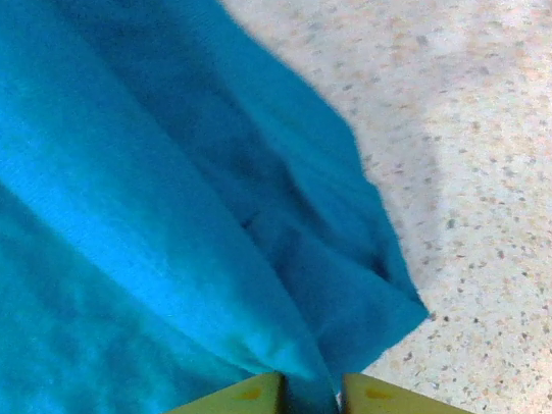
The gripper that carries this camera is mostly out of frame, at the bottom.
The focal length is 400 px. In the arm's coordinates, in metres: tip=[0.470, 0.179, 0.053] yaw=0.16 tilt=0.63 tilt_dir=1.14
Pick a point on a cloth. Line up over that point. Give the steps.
Cloth: pixel (208, 147)
Spot straight below the gripper: (312, 394)
Offset right in the image ~ -0.019 m
Offset up in the image ~ 0.067 m
Image right, in the arm's axes = (cos(yaw), sin(yaw)) = (cos(0.16), sin(0.16)) = (0.987, 0.159)
Image up, in the arm's axes = (-sin(yaw), cos(yaw)) = (-0.159, 0.987)
Move = offset right * image right + offset up * image up = -0.019 * (0.987, 0.159) + 0.067 * (-0.159, 0.987) = (-0.029, 0.063) m
Goal = tip + move = (0.470, 0.179) + (-0.029, 0.063) = (0.441, 0.242) m
Length of the move = sqrt((-0.029)**2 + 0.063**2) = 0.069 m
Lined up before the move (within 0.02 m)? 0.069 >= 0.02, so no
